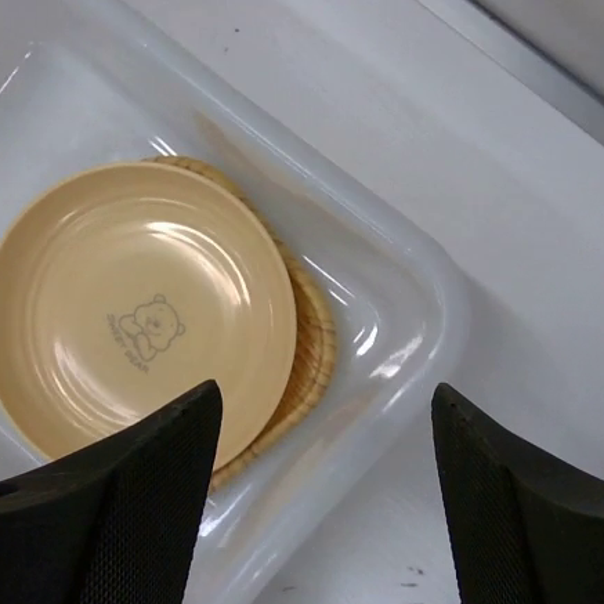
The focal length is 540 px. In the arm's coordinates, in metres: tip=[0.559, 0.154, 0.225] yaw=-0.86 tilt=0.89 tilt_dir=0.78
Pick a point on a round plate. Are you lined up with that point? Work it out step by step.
Round plate: pixel (141, 319)
Spot straight below the gripper: (367, 357)
Gap right in the picture: about -0.140 m
Gap up in the picture: about 0.023 m
Picture right, in the arm's axes = (cos(yaw), sin(yaw)) = (cos(-0.86), sin(-0.86)) = (0.652, -0.758)
Picture up, in the arm's axes = (-sin(yaw), cos(yaw)) = (0.758, 0.652)
Move = gap right * picture right + gap up * picture up = -0.140 * (0.652, -0.758) + 0.023 * (0.758, 0.652) = (-0.074, 0.121) m
Target = tip + move = (0.559, 0.154) + (-0.074, 0.121) = (0.485, 0.275) m
Length of the move = sqrt((-0.074)^2 + 0.121^2) = 0.142 m
Lined up (within 0.02 m)? 0.142 >= 0.02, so no
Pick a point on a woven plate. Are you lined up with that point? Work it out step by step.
Woven plate: pixel (311, 351)
Spot straight below the gripper: (367, 357)
Gap right in the picture: about -0.034 m
Gap up in the picture: about 0.004 m
Picture right, in the arm's axes = (cos(yaw), sin(yaw)) = (cos(-0.86), sin(-0.86)) = (0.652, -0.758)
Picture up, in the arm's axes = (-sin(yaw), cos(yaw)) = (0.758, 0.652)
Move = gap right * picture right + gap up * picture up = -0.034 * (0.652, -0.758) + 0.004 * (0.758, 0.652) = (-0.019, 0.028) m
Target = tip + move = (0.559, 0.154) + (-0.019, 0.028) = (0.540, 0.182) m
Length of the move = sqrt((-0.019)^2 + 0.028^2) = 0.034 m
Lined up (within 0.02 m)? 0.034 >= 0.02, so no
